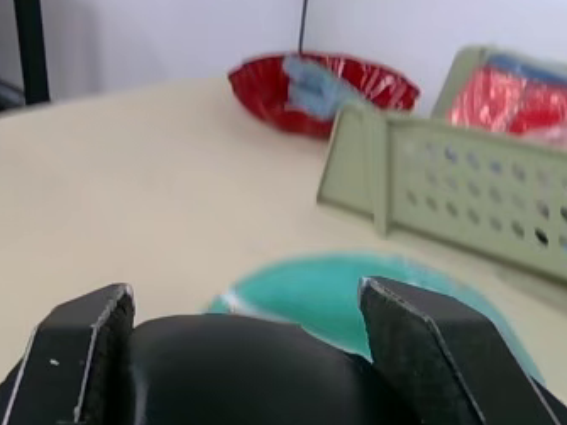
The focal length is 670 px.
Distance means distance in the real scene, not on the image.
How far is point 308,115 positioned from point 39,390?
72.5 centimetres

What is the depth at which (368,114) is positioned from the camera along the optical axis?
592 millimetres

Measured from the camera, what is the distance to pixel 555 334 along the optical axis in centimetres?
51.5

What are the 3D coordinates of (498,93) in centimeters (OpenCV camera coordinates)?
(21.2, -11.7, 71.0)

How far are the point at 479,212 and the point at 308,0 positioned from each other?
62.6 centimetres

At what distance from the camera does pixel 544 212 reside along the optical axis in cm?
54.8

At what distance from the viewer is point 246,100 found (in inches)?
32.04

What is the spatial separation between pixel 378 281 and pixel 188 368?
3.2cm

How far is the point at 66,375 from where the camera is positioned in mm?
65

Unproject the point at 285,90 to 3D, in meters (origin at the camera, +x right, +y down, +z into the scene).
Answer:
(0.000, -0.155, 0.874)

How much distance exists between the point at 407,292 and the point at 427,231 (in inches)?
20.71

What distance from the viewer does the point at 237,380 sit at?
0.236 ft

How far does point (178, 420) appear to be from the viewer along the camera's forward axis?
6.7 centimetres

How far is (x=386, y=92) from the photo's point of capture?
0.870 metres

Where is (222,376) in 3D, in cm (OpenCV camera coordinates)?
(-0.7, 1.8, 7.2)

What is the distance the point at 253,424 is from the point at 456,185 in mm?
530

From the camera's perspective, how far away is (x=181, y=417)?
0.067 metres
